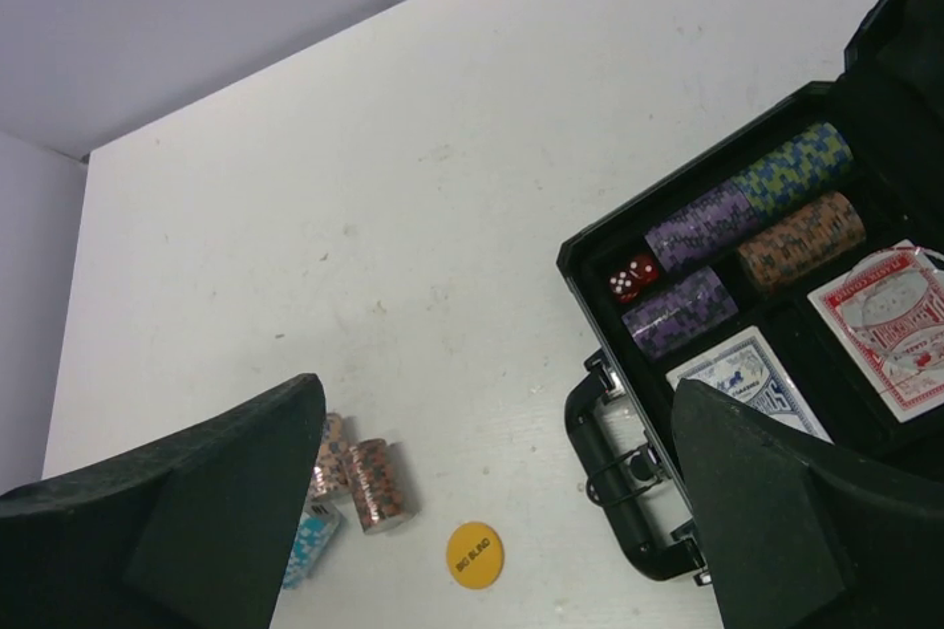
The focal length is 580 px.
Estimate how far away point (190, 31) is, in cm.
65.6
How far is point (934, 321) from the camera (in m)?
0.317
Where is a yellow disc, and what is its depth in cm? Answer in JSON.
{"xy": [475, 551], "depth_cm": 43.5}
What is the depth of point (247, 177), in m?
0.669
